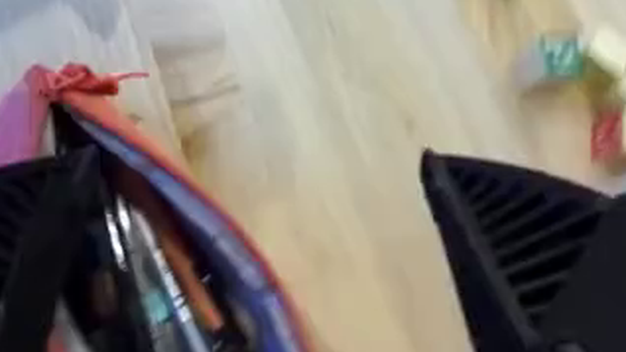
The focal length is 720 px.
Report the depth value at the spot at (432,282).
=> 43.6 cm from the camera.
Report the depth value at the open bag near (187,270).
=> 34.7 cm from the camera.
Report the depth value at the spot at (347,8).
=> 47.5 cm from the camera.
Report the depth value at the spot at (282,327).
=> 30.1 cm from the camera.
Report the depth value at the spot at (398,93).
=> 46.8 cm from the camera.
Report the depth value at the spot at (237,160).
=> 41.5 cm from the camera.
